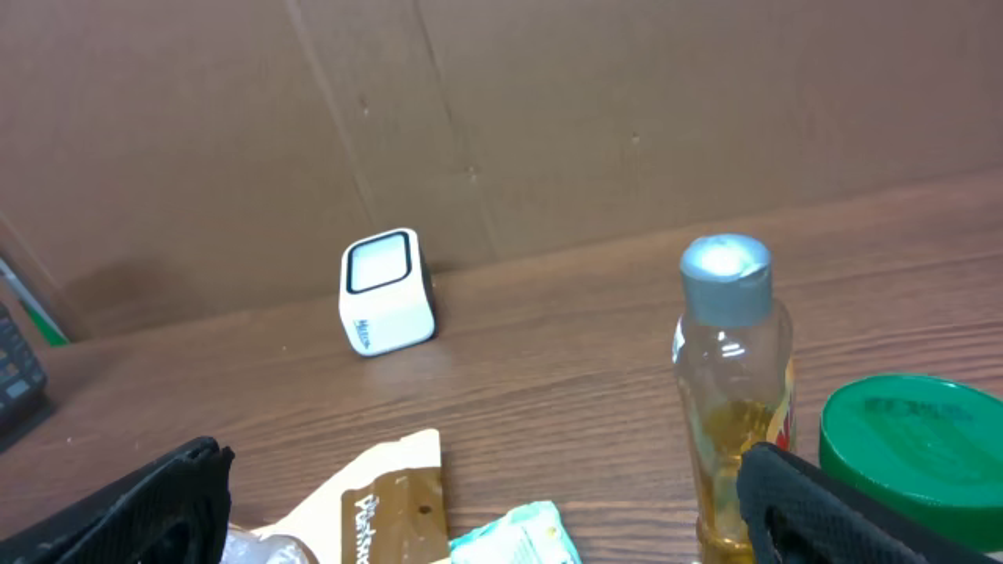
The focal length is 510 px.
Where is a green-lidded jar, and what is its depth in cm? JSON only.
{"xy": [911, 444], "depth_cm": 18.6}
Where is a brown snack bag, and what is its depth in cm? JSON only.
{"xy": [370, 517], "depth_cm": 28.8}
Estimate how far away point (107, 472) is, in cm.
47.2
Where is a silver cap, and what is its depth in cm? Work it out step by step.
Pixel: (726, 268)
Endpoints: (724, 234), (728, 326)
Apparent span = √((728 - 724)² + (326 - 234)²) = 92 px
True span ≈ 3.4 cm
Depth = focal length · true span / apparent span = 510 · 3.4 / 92 = 18.8 cm
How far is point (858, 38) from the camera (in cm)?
47.4
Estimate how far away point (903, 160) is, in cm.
51.5
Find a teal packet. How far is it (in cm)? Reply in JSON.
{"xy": [524, 539], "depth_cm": 26.0}
